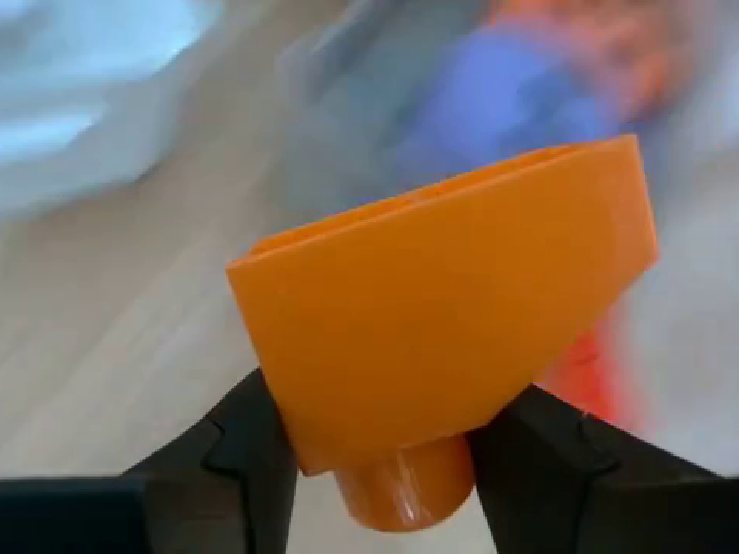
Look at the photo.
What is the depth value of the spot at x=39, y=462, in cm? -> 16.0 centimeters
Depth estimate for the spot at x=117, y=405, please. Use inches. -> 6.9 inches
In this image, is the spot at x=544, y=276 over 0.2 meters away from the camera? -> no
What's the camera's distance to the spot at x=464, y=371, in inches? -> 3.0 inches
